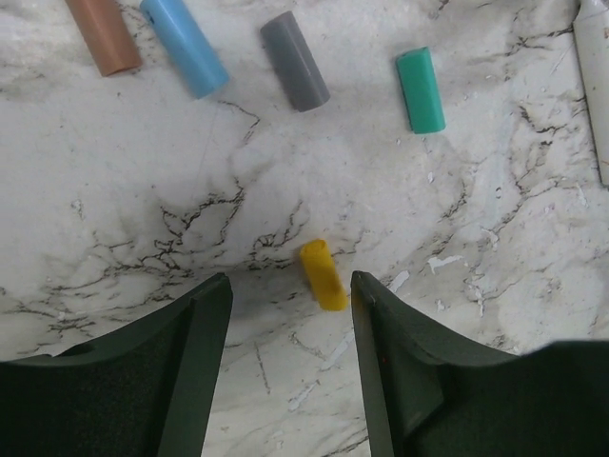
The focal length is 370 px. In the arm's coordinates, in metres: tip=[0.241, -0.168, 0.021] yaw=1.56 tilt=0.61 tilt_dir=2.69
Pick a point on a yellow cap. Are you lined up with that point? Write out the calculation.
Yellow cap: at (318, 262)
Where the gripper would land if lowered straight down: (283, 269)
Offset right in the picture ≈ 0.014 m
Offset up in the picture ≈ 0.004 m
Picture right, in the arm's axes = (cos(yaw), sin(yaw)) = (cos(1.56), sin(1.56)) = (0.011, 1.000)
Picture up, in the arm's axes = (-sin(yaw), cos(yaw)) = (-1.000, 0.011)
Move = offset right * picture right + offset up * picture up = 0.014 * (0.011, 1.000) + 0.004 * (-1.000, 0.011) = (-0.004, 0.014) m
Goal = tip + move = (0.241, -0.168) + (-0.004, 0.014) = (0.237, -0.154) m
Distance to move = sqrt((-0.004)^2 + 0.014^2) = 0.015 m
Lined up (within 0.02 m)? 0.015 < 0.02, so yes
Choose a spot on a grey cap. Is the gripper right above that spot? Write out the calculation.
Grey cap: at (297, 70)
Where the gripper would land if lowered straight down: (283, 269)
Offset right in the picture ≈ 0.004 m
Offset up in the picture ≈ 0.077 m
Picture right, in the arm's axes = (cos(yaw), sin(yaw)) = (cos(1.56), sin(1.56)) = (0.011, 1.000)
Picture up, in the arm's axes = (-sin(yaw), cos(yaw)) = (-1.000, 0.011)
Move = offset right * picture right + offset up * picture up = 0.004 * (0.011, 1.000) + 0.077 * (-1.000, 0.011) = (-0.077, 0.005) m
Goal = tip + move = (0.241, -0.168) + (-0.077, 0.005) = (0.164, -0.163) m
Distance to move = sqrt((-0.077)^2 + 0.005^2) = 0.077 m
Lined up (within 0.02 m)? 0.077 >= 0.02, so no
